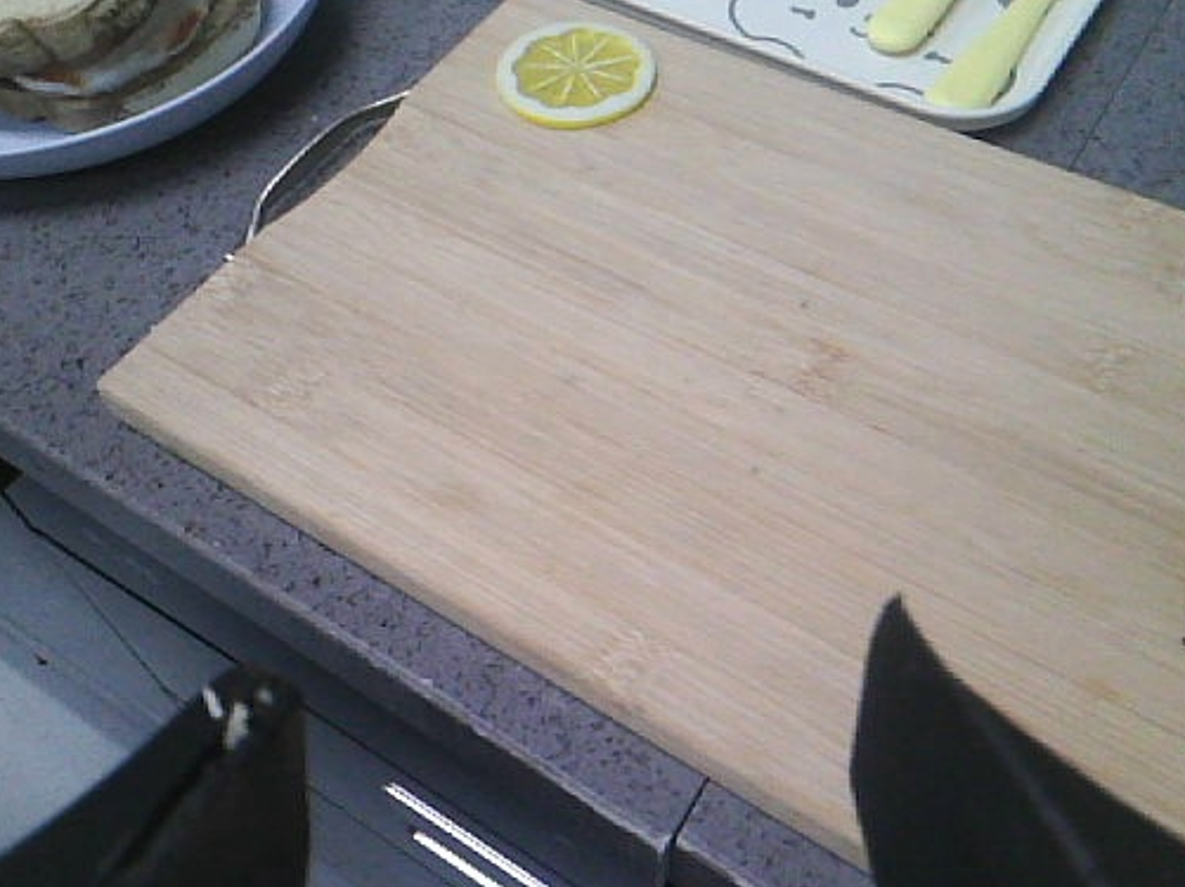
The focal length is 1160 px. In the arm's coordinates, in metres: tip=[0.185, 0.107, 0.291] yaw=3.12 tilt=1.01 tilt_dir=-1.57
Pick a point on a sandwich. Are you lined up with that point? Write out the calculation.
Sandwich: at (48, 3)
Going straight down, the gripper lands: below the picture
Error right in the picture ≈ -0.179 m
Error up in the picture ≈ 0.312 m
Picture right, in the arm's axes = (cos(yaw), sin(yaw)) = (cos(3.12), sin(3.12)) = (-1.000, 0.022)
Picture up, in the arm's axes = (-sin(yaw), cos(yaw)) = (-0.022, -1.000)
Move = error right * picture right + error up * picture up = -0.179 * (-1.000, 0.022) + 0.312 * (-0.022, -1.000) = (0.172, -0.316) m
New position = tip + move = (0.185, 0.107) + (0.172, -0.316) = (0.357, -0.209) m
Length of the move = sqrt(0.172^2 + (-0.316)^2) = 0.360 m
Lined up (within 0.02 m)? 0.360 >= 0.02, so no
